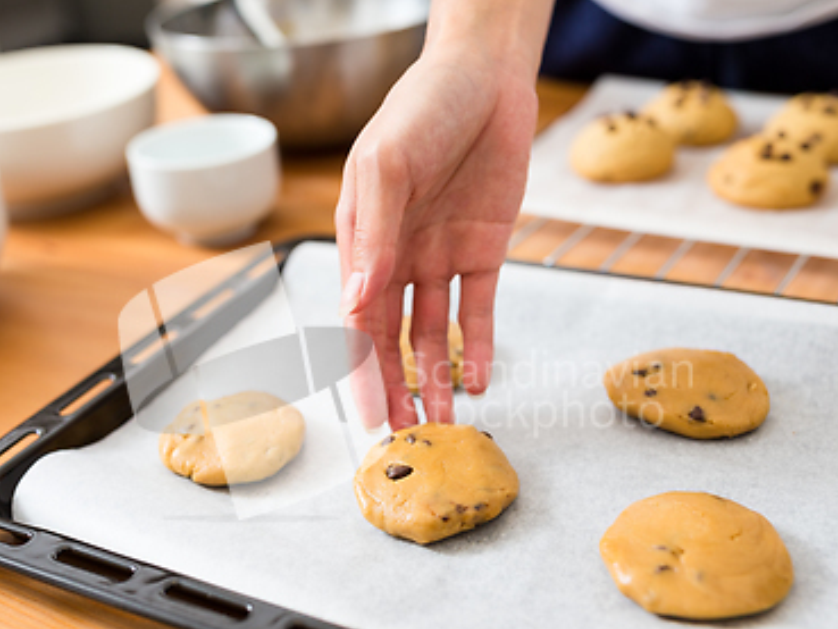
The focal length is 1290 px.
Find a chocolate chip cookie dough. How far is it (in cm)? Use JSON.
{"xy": [698, 557], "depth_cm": 59.2}
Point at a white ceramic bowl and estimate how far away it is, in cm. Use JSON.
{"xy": [57, 119], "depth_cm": 92.5}
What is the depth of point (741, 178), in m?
0.898
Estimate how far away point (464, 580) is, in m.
0.606
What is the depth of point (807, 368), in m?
0.712
